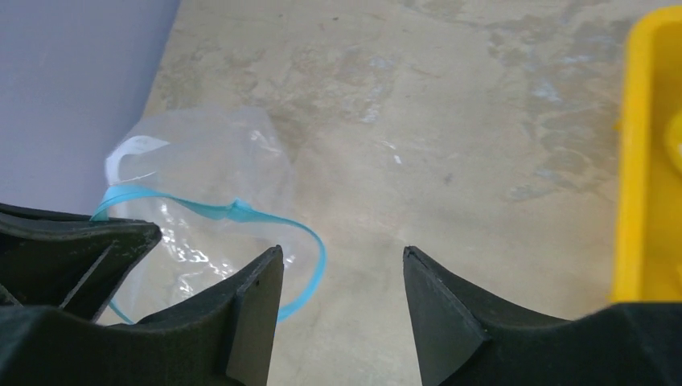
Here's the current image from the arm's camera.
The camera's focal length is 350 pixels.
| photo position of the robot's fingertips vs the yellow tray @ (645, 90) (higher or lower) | lower |
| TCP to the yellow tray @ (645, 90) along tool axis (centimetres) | 11.2 |
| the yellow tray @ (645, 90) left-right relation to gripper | right |
